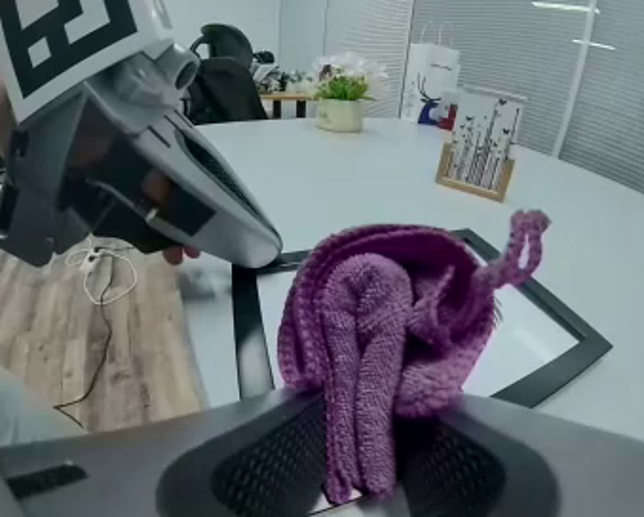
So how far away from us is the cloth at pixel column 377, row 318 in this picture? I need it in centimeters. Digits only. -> 8.8
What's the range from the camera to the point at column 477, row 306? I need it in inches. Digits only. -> 3.0
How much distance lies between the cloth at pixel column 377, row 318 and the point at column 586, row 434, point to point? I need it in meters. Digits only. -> 0.067
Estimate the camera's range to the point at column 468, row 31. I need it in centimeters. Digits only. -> 113.9
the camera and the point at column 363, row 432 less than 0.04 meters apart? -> No
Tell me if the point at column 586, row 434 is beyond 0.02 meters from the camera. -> Yes
